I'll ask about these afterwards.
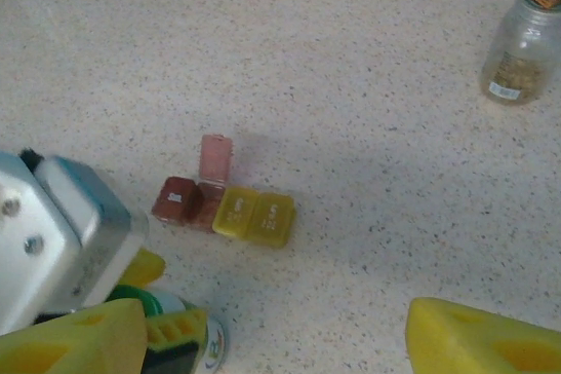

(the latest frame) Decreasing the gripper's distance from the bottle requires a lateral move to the right.
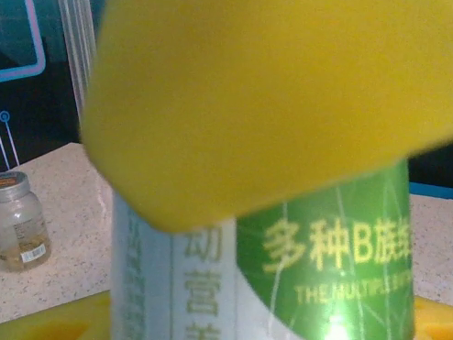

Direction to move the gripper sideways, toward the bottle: left.
